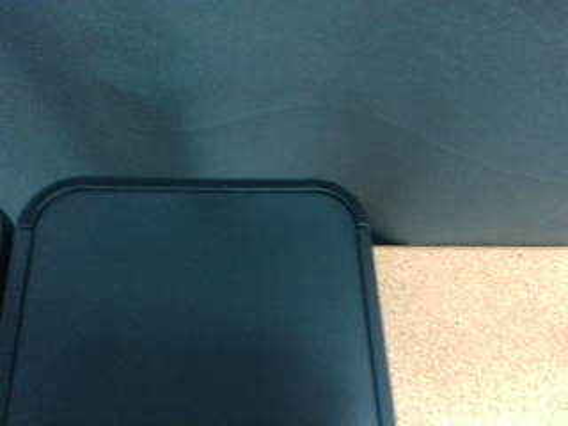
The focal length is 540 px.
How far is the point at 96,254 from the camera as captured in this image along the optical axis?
0.18 metres

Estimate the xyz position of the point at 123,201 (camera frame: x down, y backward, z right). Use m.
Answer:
(-0.004, -0.189, -0.059)

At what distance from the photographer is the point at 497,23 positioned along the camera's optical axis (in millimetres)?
260

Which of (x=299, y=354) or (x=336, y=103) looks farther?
(x=336, y=103)

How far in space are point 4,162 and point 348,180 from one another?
260 mm

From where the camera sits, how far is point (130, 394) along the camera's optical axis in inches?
6.41

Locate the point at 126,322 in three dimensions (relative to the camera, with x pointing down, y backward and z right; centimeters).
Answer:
(3.4, -17.2, -5.2)

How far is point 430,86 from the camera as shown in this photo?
0.31 metres

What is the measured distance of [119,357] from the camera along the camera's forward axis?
167mm

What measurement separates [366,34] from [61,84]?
0.561 feet

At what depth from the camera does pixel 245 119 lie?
34.4 centimetres

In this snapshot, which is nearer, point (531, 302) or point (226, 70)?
point (226, 70)

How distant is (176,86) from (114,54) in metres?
0.04

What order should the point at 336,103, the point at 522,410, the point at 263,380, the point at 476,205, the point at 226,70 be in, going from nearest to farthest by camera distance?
1. the point at 263,380
2. the point at 226,70
3. the point at 336,103
4. the point at 476,205
5. the point at 522,410

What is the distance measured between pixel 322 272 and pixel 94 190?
84mm

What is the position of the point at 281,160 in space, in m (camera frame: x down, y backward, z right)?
(-0.039, -0.403, -0.009)

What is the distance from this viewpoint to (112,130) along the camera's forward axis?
1.129 ft

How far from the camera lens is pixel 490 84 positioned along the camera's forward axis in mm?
297

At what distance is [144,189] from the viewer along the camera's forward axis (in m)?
0.19

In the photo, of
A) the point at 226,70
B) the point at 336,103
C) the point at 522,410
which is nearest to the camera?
the point at 226,70

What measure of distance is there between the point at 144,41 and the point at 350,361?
0.593ft

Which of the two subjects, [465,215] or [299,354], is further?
[465,215]

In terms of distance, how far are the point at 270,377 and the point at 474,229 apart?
37.4 cm
